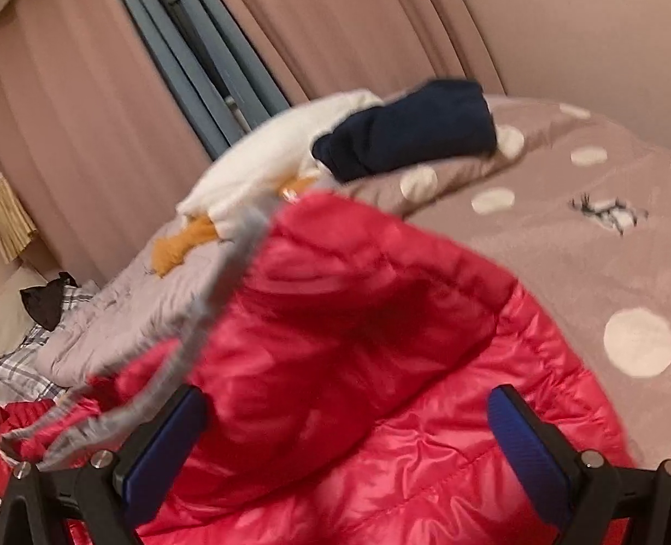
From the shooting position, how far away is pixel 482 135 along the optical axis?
1.514 feet

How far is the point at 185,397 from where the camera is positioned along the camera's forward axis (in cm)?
10.1

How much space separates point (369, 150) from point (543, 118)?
32.4 centimetres

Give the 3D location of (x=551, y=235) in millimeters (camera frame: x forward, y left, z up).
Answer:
(308, -229, 43)

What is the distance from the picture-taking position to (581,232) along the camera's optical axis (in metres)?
0.284

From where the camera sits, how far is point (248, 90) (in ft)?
3.470

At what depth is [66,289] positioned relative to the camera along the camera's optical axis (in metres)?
1.075

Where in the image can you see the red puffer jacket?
(376,426)

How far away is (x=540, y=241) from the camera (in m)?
0.311

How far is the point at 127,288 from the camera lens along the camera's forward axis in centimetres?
95.7

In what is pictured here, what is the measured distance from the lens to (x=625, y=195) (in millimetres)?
282

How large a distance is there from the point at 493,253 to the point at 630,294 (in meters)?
0.159

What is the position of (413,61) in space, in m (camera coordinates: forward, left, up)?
(1.064, -0.279, 0.791)

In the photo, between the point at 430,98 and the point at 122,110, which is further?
the point at 122,110

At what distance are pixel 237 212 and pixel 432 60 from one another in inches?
38.29

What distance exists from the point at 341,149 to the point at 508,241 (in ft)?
1.021

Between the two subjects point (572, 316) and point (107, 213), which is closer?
point (572, 316)

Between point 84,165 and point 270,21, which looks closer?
point 270,21
